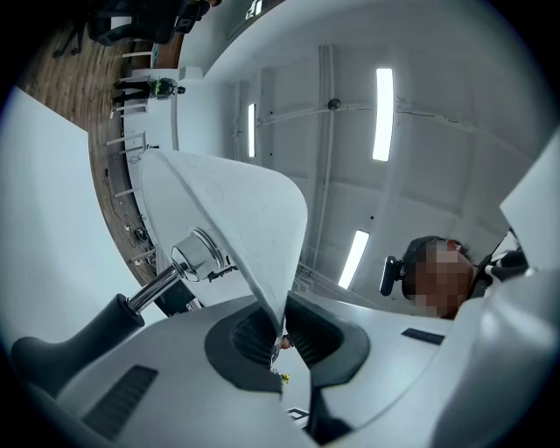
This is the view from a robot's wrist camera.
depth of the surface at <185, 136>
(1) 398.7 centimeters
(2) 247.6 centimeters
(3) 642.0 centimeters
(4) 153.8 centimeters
(2)
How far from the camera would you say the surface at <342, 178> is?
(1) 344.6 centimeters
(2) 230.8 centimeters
(2)
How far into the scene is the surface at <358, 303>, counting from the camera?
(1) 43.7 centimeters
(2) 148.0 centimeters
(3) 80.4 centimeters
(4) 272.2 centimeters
(4)
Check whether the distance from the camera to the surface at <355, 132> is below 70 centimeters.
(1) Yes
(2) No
(2)
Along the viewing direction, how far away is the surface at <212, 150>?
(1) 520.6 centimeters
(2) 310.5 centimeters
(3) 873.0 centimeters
(2)
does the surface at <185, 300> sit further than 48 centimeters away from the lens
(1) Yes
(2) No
(1)
